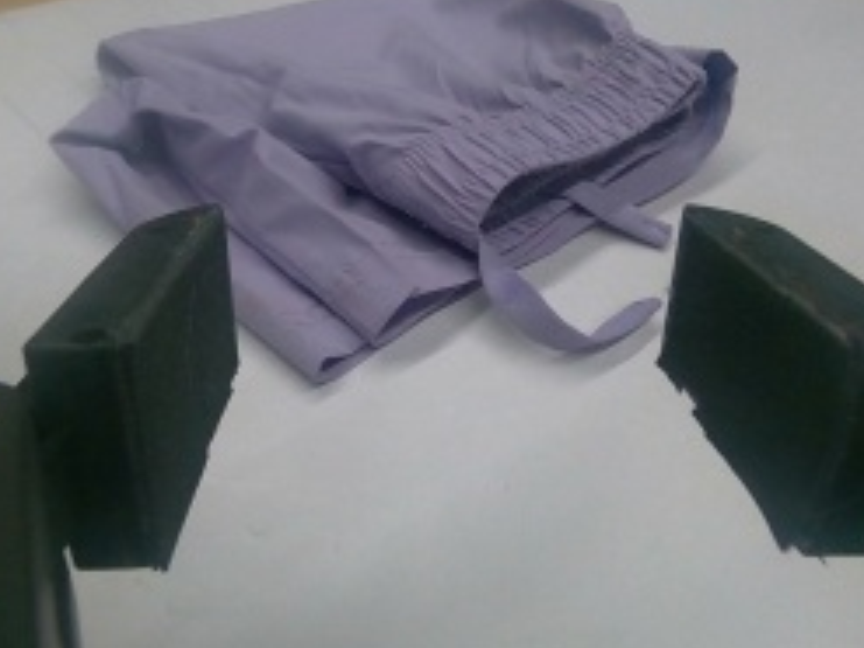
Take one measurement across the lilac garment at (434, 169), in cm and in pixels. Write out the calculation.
True size ≈ 22.3 cm
Opposite edges: (107, 207), (719, 136)
Size in the image = √((719 - 107)² + (207 - 136)²) = 616 px
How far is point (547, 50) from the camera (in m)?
0.315
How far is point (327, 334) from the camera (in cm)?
21.1
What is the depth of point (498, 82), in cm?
28.7
